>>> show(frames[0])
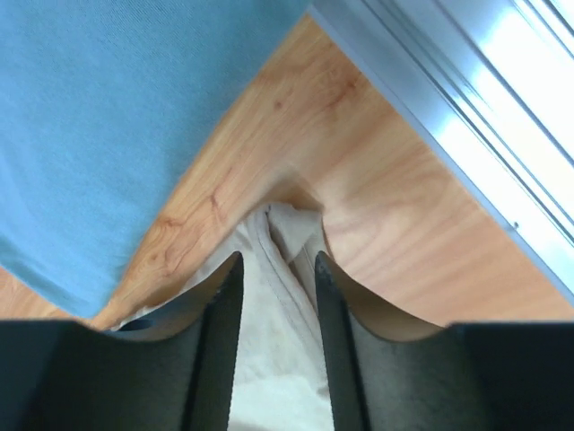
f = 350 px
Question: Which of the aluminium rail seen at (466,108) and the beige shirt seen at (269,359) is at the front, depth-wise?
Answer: Looks like the aluminium rail.

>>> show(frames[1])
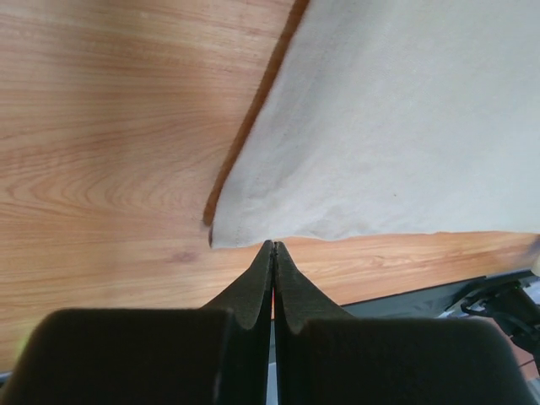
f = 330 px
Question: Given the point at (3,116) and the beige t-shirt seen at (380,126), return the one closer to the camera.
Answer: The point at (3,116), it seems.

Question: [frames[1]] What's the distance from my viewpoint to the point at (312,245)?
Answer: The camera is 23.2 centimeters from the point at (312,245).

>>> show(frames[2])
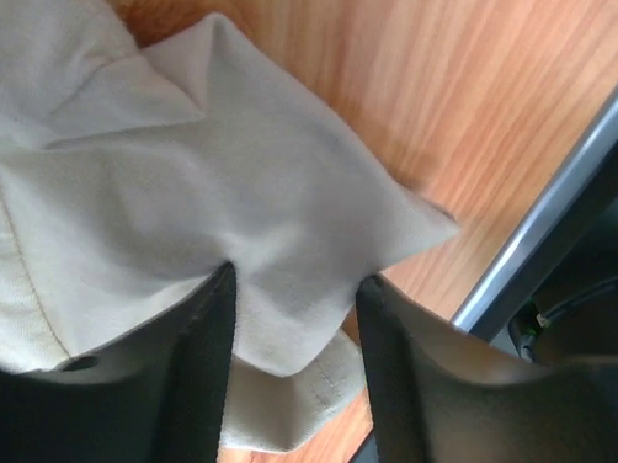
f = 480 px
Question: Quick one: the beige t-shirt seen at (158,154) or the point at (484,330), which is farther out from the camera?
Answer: Probably the point at (484,330).

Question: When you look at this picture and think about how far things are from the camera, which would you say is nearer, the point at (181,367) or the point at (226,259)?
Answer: The point at (181,367) is nearer.

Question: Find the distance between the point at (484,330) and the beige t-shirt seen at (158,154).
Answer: Roughly 15.0 centimeters.

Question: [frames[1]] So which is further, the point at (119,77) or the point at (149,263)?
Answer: The more distant is the point at (149,263).

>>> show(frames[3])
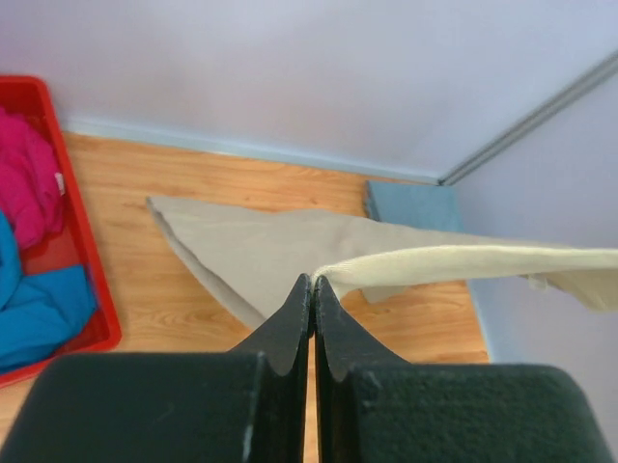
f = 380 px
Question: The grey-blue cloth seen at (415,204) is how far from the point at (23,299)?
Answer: About 77.2 centimeters apart.

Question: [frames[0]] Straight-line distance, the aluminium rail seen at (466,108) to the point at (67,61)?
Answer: It comes to 17.0 centimeters.

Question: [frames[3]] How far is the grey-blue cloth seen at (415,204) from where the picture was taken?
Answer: It's roughly 91.4 centimeters from the lens.

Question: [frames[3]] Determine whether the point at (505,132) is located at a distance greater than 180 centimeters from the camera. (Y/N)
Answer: N

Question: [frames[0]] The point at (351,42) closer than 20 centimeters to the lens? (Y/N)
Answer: Y

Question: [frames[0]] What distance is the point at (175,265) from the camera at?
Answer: Its depth is about 22.9 centimeters.

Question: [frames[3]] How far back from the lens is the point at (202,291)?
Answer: Maybe 63.4 centimeters.

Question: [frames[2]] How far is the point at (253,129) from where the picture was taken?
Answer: About 11.0 centimeters.

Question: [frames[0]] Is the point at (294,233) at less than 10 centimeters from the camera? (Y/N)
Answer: N

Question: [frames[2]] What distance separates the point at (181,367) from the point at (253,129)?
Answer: About 5.5 centimeters, straight-line.

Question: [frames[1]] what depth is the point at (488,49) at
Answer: Close to 14.9 centimeters.

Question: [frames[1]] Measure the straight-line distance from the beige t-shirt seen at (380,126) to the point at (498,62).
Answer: Somewhere around 6.4 centimeters.

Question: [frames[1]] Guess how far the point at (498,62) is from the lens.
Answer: Its depth is about 15.8 centimeters.

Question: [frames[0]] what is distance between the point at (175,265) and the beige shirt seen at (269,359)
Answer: 8.6 centimeters

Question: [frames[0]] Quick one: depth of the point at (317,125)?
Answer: About 15.0 centimeters.

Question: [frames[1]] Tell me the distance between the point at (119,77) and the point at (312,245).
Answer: My estimate is 16.4 centimeters.

